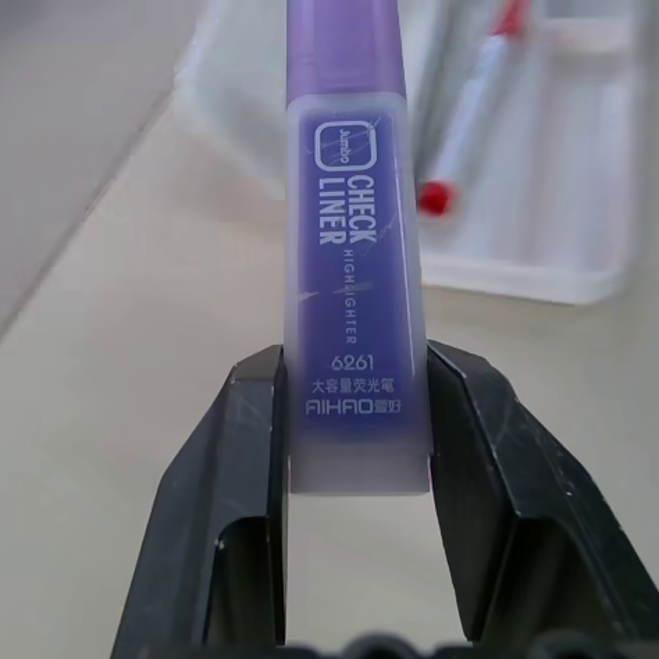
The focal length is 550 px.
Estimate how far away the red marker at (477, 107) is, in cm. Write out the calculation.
Physical size ≈ 1.6 cm
Endpoints: (459, 100), (492, 114)
Size in pixels = √((492 − 459)² + (114 − 100)²) = 36 px
Distance from the camera = focal length × physical size / size in pixels = 550 × 1.6 / 36 = 24.4 cm
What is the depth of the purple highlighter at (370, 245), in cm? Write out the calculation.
Physical size ≈ 2.2 cm
Endpoints: (289, 249), (418, 243)
Size in pixels = √((418 − 289)² + (249 − 243)²) = 129 px
Distance from the camera = focal length × physical size / size in pixels = 550 × 2.2 / 129 = 9.4 cm
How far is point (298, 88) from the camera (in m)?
0.106
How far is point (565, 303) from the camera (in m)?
0.201
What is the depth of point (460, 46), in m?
0.268
